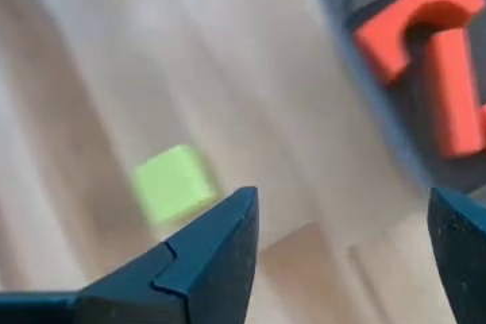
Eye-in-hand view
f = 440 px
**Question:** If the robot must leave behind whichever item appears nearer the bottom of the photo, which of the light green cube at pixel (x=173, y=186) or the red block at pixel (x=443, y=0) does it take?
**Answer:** the red block

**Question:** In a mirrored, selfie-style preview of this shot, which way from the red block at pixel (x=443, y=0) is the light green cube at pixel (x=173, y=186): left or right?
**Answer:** right

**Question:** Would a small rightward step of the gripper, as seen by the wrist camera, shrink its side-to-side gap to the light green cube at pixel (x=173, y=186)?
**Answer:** no

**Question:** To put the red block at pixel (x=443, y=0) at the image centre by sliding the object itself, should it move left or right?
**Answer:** left

